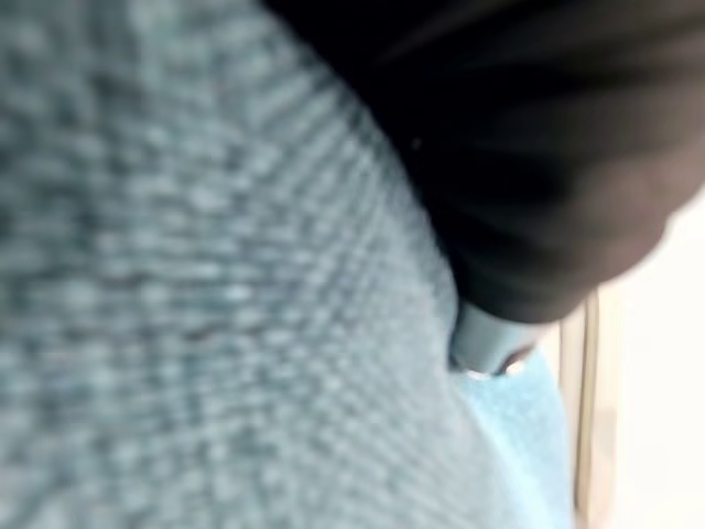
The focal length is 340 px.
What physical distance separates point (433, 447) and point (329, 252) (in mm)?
42

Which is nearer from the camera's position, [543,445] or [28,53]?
[28,53]

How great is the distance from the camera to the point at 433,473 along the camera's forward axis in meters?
0.065

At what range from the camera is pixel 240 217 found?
48 mm

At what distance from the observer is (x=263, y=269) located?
4.9 centimetres

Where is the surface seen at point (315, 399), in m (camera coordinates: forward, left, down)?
(0.049, 0.006, 0.016)

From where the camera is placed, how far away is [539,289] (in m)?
0.064

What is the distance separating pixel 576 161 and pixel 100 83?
0.063 meters

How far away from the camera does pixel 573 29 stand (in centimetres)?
4.2

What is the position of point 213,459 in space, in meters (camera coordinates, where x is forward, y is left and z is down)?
(0.045, 0.019, 0.023)

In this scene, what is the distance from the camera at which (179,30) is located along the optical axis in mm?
31

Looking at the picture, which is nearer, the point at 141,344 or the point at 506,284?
the point at 141,344

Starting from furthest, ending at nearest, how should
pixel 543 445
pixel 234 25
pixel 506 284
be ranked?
pixel 543 445, pixel 506 284, pixel 234 25

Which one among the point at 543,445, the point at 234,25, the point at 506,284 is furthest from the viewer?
the point at 543,445

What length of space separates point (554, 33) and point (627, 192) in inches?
0.98

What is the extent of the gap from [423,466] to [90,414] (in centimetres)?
5.1

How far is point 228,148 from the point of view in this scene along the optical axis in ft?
0.155

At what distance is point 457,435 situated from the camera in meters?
0.073

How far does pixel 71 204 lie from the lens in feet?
0.138

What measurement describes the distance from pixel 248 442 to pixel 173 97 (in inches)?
1.69

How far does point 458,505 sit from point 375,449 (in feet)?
0.102

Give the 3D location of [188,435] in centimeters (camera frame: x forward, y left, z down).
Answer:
(4.5, 2.2, 2.0)

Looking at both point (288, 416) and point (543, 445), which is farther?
point (543, 445)
